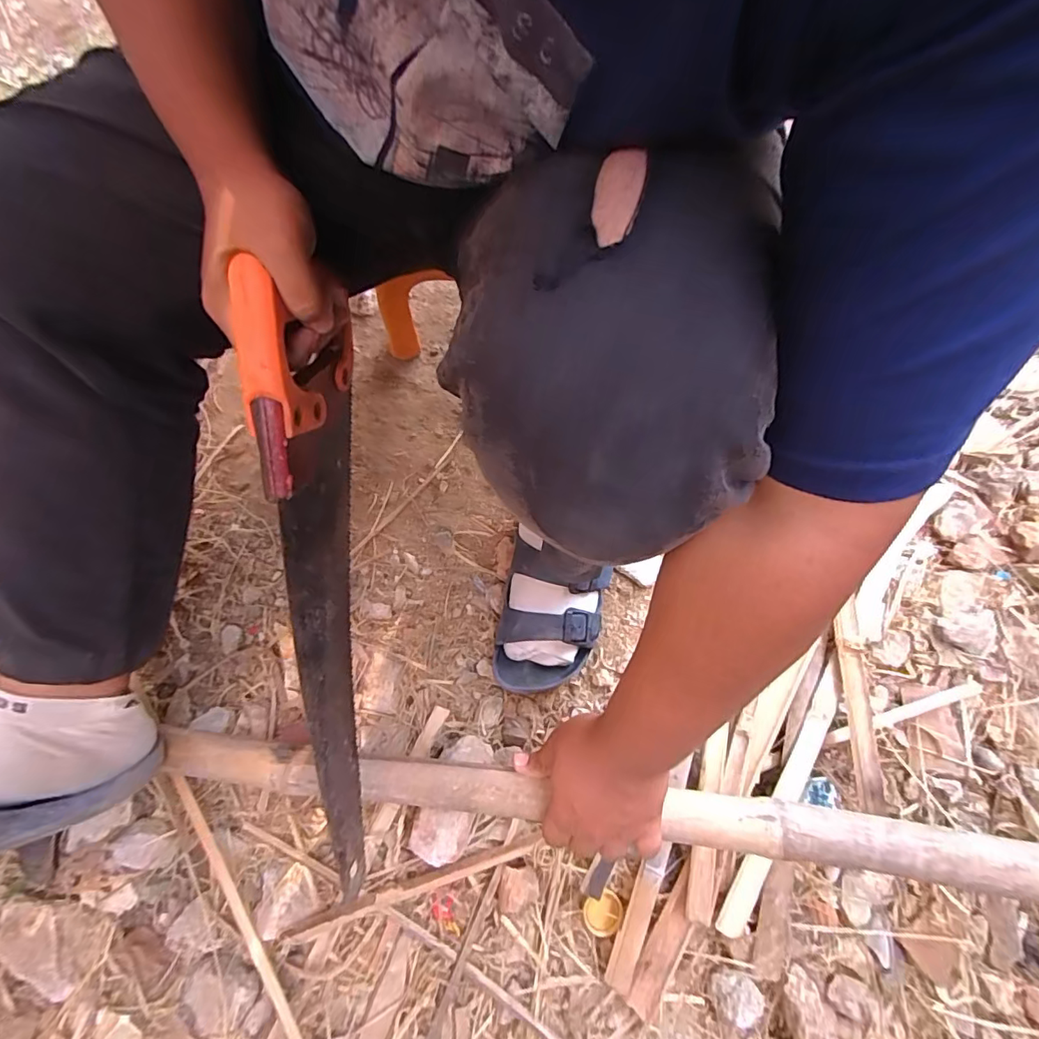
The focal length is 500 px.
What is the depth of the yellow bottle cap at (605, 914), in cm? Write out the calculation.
Edge pixels: (606, 889), (606, 938)
Actual span ≈ 5.0 cm
Apparent span = 938 − 889 = 49 px
Depth = focal length × actual span / apparent span = 500 × 5.0 / 49 = 51.0 cm
